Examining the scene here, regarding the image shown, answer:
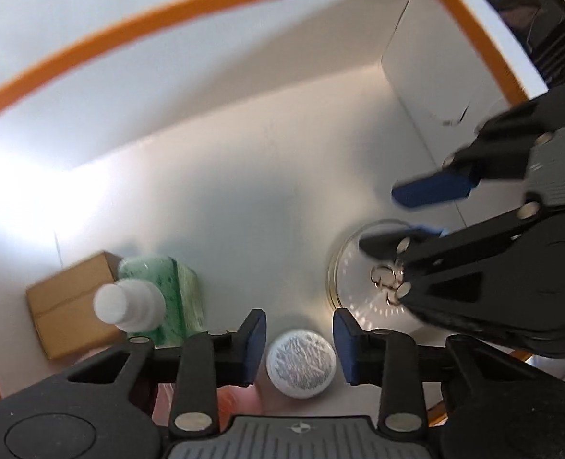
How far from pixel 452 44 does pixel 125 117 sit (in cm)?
19.7

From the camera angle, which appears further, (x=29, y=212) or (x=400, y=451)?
(x=29, y=212)

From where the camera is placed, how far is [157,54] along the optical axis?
15.3 cm

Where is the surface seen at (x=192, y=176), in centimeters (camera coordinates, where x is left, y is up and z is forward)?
(5.6, 3.3, 21.8)

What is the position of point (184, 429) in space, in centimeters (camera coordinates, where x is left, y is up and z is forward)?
(1.9, -3.8, 5.9)

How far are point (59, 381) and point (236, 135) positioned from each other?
7.40 inches

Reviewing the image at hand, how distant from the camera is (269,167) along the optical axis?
0.22 metres

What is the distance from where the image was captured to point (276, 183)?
221 mm

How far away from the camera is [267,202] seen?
0.717ft

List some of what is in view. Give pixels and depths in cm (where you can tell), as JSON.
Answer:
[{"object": "small white-lidded jar", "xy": [301, 364], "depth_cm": 18.7}, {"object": "tin", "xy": [356, 276], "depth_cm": 20.6}, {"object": "small brown cardboard box", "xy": [67, 306]}]

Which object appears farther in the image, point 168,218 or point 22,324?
point 168,218

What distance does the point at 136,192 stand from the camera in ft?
0.70

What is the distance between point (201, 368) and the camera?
0.268 feet

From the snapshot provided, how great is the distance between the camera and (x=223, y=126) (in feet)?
0.74

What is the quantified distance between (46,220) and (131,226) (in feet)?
0.22

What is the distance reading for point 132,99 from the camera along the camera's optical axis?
6.87 inches

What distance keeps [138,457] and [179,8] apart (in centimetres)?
15.9
